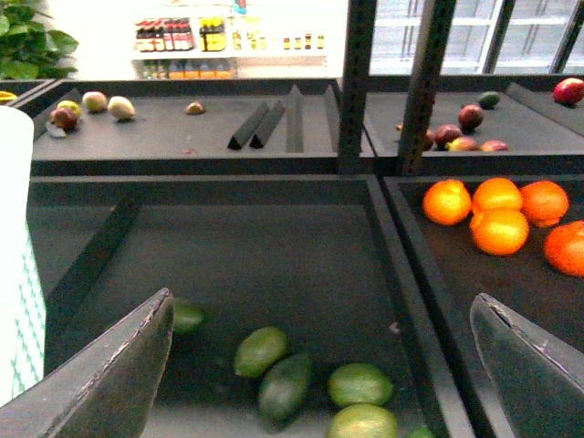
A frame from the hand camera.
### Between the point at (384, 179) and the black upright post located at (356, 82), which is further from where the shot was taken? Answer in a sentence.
Between the point at (384, 179) and the black upright post located at (356, 82), the one that lies farther from the camera is the point at (384, 179).

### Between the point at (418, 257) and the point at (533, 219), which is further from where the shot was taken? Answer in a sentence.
Between the point at (418, 257) and the point at (533, 219), the one that lies farther from the camera is the point at (533, 219).

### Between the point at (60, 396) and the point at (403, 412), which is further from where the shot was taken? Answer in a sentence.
Between the point at (60, 396) and the point at (403, 412), the one that lies farther from the camera is the point at (403, 412).

